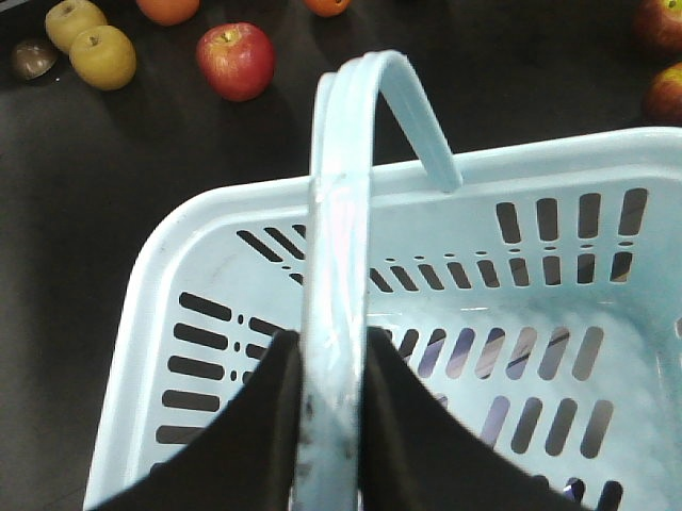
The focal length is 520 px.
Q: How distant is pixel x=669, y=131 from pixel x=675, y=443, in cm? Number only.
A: 16.8
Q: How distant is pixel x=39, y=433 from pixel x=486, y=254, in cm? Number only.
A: 45.2
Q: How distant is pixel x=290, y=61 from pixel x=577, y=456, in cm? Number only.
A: 58.5
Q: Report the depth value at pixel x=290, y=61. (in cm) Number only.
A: 71.3
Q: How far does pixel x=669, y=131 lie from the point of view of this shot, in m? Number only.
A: 0.188
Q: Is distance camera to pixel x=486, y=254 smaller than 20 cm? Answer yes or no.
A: No
